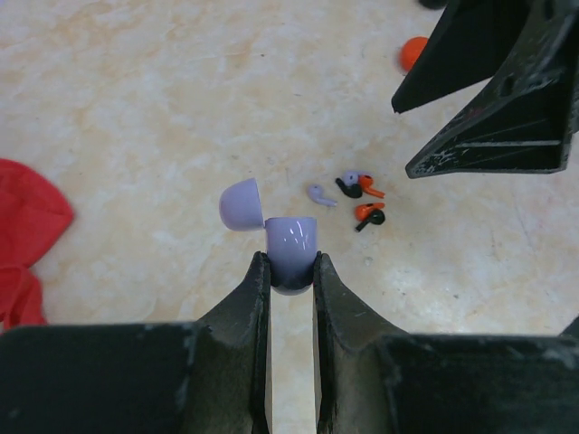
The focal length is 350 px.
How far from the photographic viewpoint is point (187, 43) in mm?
431

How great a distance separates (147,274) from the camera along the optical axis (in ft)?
1.106

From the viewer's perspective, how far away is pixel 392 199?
368mm

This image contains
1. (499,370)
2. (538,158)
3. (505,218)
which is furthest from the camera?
(505,218)

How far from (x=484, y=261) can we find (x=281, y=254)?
29.2cm

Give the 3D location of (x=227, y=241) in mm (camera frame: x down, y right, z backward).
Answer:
(24, -66, -350)

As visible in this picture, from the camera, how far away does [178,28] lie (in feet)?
1.439

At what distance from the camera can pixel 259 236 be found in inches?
13.88

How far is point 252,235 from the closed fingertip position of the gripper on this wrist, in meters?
0.208

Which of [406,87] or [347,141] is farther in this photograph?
[347,141]

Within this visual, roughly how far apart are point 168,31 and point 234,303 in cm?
44.9

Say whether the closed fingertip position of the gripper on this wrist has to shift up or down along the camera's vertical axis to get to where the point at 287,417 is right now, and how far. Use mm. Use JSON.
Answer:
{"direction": "down", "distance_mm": 152}

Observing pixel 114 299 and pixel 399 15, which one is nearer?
pixel 114 299

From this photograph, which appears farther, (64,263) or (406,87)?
(64,263)

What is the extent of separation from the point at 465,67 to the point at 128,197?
322mm

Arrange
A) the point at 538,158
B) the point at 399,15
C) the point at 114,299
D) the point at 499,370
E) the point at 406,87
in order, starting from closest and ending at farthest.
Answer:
the point at 499,370 < the point at 538,158 < the point at 406,87 < the point at 114,299 < the point at 399,15

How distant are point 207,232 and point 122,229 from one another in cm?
8.5

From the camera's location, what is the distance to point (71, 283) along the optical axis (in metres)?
0.333

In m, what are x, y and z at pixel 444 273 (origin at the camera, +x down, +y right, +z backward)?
(0.055, 0.147, -0.344)

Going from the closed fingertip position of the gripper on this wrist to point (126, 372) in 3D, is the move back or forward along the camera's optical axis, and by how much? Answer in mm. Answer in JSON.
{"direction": "back", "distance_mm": 116}

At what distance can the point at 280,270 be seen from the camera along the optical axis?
0.133 m

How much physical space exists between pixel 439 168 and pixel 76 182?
0.352 metres

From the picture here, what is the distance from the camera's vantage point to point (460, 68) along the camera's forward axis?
22.3 centimetres

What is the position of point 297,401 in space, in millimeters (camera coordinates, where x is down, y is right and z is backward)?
(160, 3, -304)

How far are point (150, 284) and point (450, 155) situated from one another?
0.281 m

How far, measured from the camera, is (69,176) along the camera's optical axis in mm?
369

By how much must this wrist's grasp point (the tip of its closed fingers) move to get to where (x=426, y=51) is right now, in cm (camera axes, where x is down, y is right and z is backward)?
(-12.2, 8.1, -6.8)
